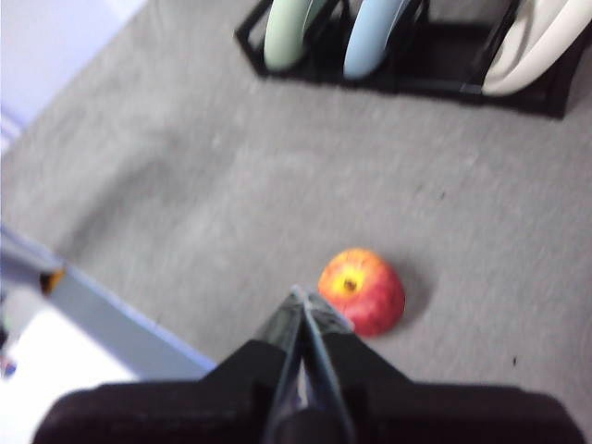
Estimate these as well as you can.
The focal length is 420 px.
sideways offset the apple at <361, 284> vs gripper
a. left by 0.046 m
b. right by 0.046 m
b.
fingertips to the apple at <361, 284>, forward component along the gripper's pointing direction only?
a. 0.175 m
b. 0.309 m
a.
